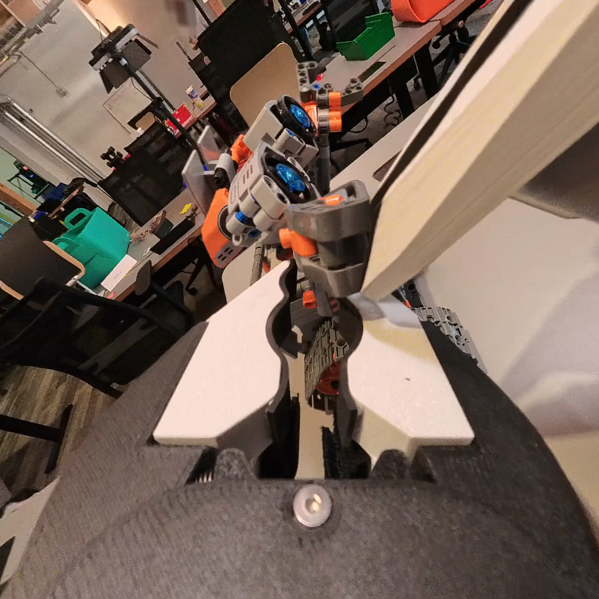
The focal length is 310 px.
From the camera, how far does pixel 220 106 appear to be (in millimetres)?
3281

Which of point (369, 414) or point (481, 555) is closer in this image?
point (481, 555)

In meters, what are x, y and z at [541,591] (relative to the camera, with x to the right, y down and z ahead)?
(0.032, 0.039, 0.040)

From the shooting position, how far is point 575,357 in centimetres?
18.3

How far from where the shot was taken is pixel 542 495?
52mm

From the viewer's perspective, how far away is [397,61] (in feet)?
4.478

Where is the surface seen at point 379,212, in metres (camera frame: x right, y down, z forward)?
(0.020, -0.021, 0.073)

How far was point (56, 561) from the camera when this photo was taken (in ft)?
0.162

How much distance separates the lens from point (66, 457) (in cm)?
235.6

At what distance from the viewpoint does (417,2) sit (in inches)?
52.73

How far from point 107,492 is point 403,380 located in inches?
2.51

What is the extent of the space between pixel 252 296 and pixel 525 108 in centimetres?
8.5

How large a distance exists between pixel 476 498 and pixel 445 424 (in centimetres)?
1.4

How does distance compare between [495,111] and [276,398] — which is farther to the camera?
[276,398]

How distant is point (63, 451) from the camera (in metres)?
2.445

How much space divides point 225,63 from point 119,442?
5.100 ft

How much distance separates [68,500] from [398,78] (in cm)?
187.0

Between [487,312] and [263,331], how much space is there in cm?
20.7

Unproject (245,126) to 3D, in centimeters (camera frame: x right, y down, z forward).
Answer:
(-60.7, -196.9, 346.8)

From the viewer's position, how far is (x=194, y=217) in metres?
1.669
